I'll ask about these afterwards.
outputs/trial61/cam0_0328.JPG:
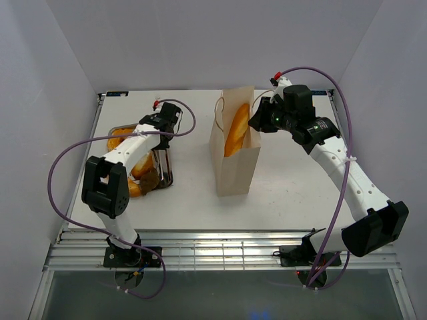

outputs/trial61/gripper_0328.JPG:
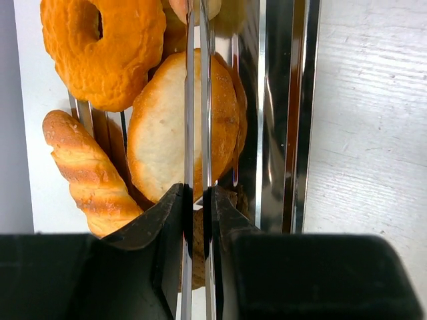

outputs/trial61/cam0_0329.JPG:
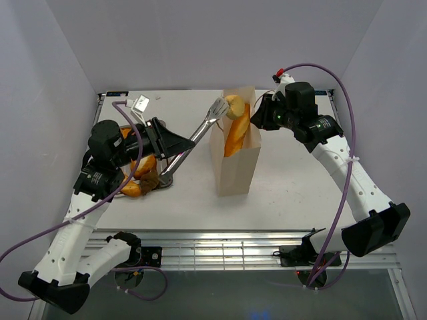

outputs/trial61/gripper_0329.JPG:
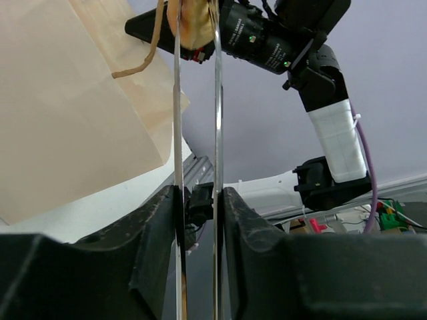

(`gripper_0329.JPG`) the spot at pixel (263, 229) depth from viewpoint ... 0.083 metres.
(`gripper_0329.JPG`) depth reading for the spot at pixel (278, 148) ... 0.845 metres.
